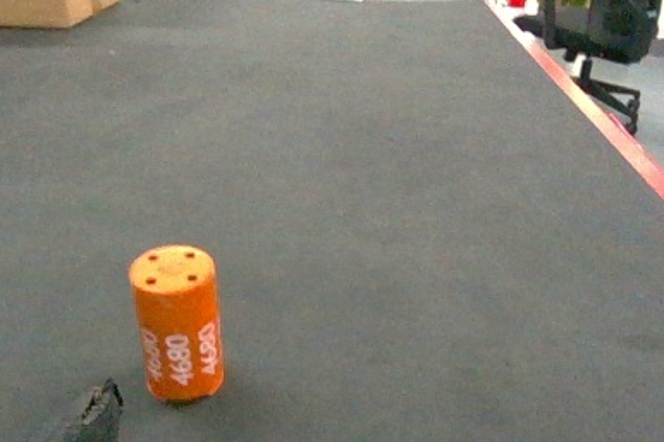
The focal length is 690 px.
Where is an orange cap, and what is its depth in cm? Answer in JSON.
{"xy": [176, 324], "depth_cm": 36.3}
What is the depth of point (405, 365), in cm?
42.8
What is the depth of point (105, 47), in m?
1.063
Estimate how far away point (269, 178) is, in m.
0.670
